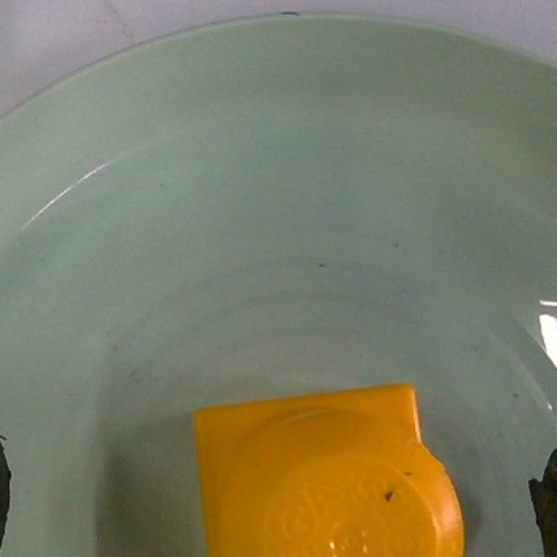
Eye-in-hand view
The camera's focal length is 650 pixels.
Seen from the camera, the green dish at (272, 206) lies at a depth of 5.0 inches.
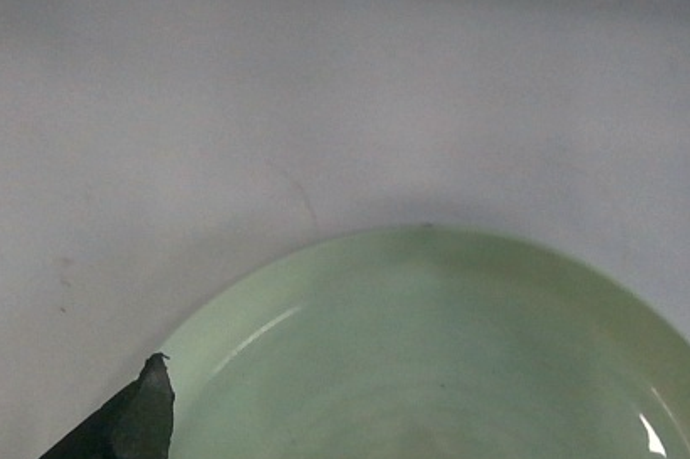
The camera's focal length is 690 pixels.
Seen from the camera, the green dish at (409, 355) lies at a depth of 7.3 inches.
